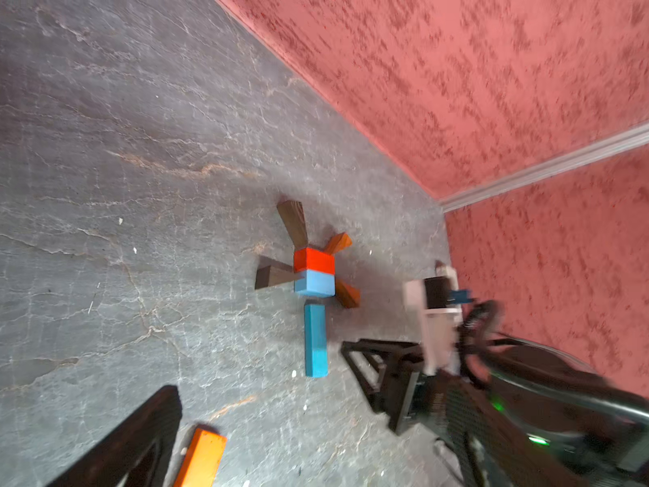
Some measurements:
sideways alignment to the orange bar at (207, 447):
10 cm to the left.
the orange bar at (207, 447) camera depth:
25 cm.
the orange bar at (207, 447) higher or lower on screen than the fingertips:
Lower.
